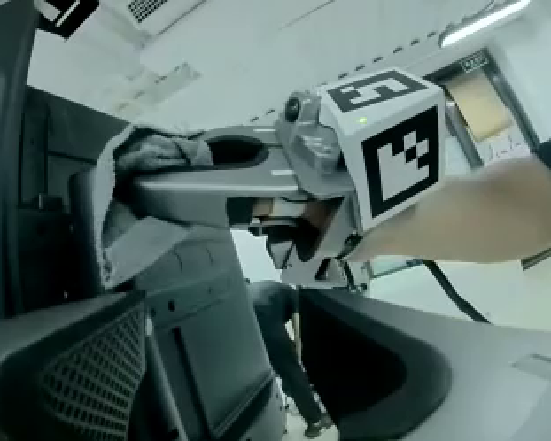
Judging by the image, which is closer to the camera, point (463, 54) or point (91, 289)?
point (91, 289)

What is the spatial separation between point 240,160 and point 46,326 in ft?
0.537

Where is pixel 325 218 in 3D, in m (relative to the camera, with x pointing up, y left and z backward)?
(0.001, -0.029, -0.158)

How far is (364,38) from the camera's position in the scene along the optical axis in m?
2.337

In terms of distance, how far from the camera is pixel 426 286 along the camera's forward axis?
312.5 centimetres

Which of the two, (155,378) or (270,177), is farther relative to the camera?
(155,378)

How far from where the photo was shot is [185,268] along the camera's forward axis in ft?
1.080

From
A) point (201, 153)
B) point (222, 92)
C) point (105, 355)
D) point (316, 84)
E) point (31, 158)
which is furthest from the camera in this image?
point (316, 84)

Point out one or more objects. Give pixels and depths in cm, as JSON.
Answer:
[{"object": "cloth", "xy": [131, 172], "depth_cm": 14.1}]

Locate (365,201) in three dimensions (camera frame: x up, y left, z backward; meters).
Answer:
(0.010, -0.049, -0.146)

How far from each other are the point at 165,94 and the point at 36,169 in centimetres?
213.0

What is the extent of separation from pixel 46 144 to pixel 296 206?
33.4 centimetres

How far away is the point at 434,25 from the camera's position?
2441 mm

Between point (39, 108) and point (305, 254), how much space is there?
0.392 meters

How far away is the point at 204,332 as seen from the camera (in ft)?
1.485

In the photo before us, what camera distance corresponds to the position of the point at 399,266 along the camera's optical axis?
338.9 centimetres

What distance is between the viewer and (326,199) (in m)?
0.153

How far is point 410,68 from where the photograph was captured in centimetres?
289.9
